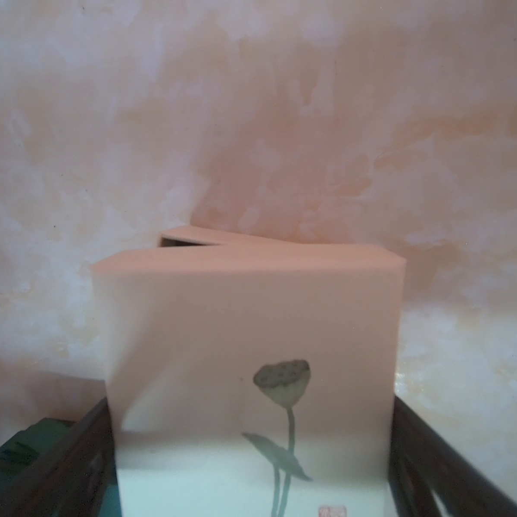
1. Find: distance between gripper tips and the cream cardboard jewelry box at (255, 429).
0.7 in
